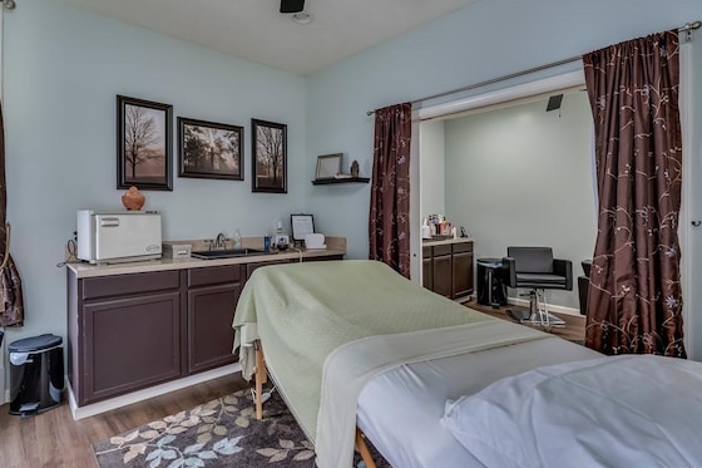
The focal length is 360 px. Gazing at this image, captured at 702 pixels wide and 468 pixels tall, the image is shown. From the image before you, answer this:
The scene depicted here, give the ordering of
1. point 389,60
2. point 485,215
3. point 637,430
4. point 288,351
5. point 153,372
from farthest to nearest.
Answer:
point 485,215 → point 389,60 → point 153,372 → point 288,351 → point 637,430

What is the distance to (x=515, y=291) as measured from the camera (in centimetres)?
478

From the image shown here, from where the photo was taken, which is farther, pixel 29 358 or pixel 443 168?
pixel 443 168

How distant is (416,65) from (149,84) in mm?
2133

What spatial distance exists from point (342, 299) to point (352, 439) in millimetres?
826

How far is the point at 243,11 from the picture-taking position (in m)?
2.44

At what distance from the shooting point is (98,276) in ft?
6.88

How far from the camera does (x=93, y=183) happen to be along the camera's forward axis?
2501 millimetres

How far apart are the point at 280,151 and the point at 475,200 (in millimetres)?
2908

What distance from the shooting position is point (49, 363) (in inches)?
85.2

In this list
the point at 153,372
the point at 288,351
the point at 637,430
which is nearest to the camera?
the point at 637,430

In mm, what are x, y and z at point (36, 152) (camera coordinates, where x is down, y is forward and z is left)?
(-552, 2262, 2124)

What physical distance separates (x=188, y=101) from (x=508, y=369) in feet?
9.94

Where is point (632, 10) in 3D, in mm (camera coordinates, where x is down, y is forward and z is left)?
(-1130, 1840, -1414)

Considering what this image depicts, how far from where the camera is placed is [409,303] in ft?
6.16

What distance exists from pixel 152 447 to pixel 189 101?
8.33 feet

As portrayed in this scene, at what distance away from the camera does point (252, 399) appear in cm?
239

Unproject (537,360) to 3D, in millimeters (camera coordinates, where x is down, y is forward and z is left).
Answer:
(415, 1227, -610)

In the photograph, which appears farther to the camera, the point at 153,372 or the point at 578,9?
the point at 153,372

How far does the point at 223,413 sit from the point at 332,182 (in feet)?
6.67

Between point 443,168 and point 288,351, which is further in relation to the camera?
point 443,168

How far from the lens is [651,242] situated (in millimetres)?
1753

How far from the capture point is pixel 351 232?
333 centimetres
